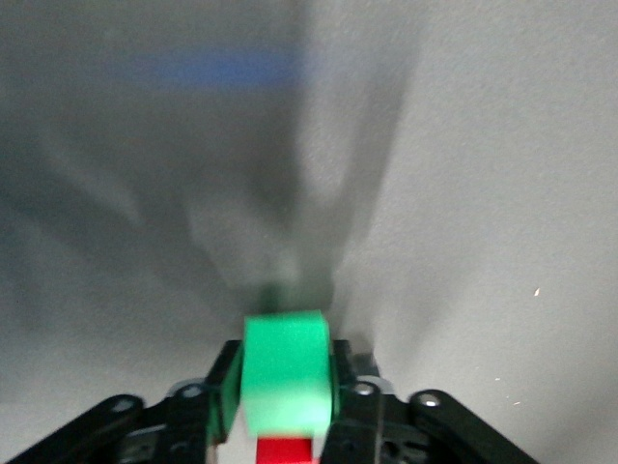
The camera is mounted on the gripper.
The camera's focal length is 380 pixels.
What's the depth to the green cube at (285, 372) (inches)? Around 5.5 inches
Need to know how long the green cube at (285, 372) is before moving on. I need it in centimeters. Around 4.6 centimeters
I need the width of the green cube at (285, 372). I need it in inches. Around 1.3 inches
